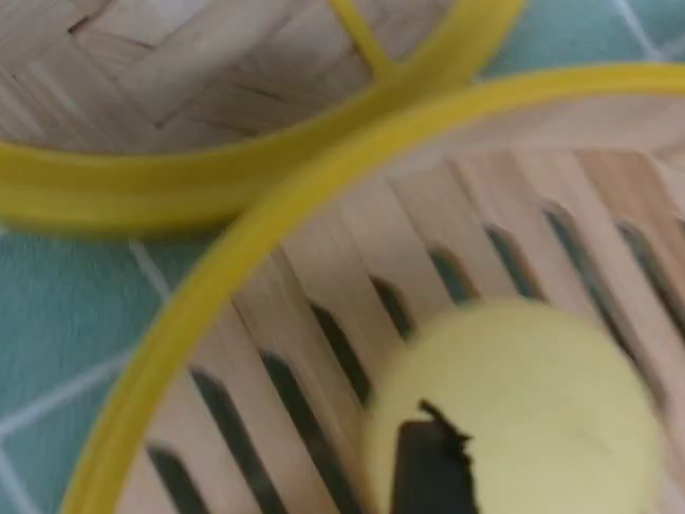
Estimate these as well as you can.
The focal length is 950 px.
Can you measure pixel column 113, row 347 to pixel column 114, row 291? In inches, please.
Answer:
0.5 in
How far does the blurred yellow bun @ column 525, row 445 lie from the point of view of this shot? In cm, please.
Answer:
14.4 cm
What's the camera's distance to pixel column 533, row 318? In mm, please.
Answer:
153 mm
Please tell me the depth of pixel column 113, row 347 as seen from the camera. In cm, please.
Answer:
20.5 cm
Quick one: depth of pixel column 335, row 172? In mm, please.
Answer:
156 mm
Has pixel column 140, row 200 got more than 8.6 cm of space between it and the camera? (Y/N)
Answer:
Y
